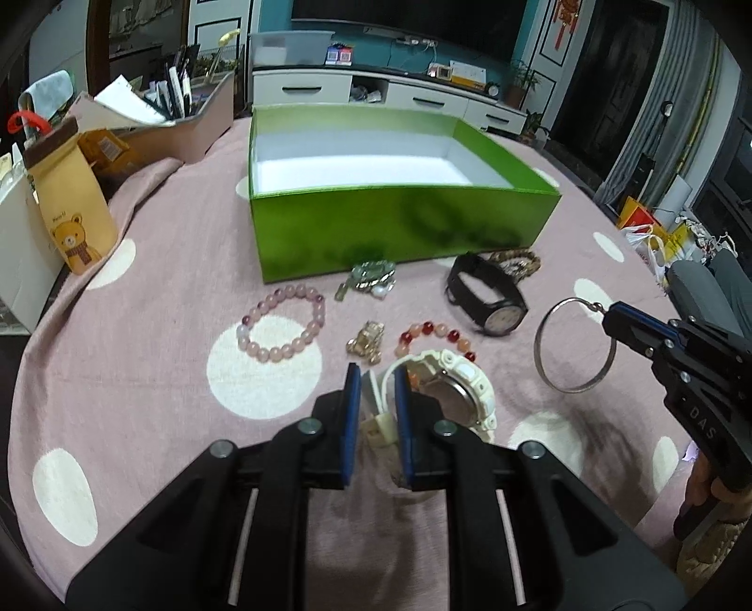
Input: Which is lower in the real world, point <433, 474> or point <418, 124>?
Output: point <418, 124>
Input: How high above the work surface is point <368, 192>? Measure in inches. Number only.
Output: 2.8
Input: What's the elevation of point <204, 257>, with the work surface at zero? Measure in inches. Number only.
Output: 0.0
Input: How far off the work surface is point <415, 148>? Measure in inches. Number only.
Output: 0.7
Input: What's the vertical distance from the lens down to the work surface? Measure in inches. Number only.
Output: 6.2
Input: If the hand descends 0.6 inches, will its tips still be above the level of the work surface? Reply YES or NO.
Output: YES
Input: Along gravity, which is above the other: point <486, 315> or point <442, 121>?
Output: point <442, 121>
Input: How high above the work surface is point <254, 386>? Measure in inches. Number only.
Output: 0.0
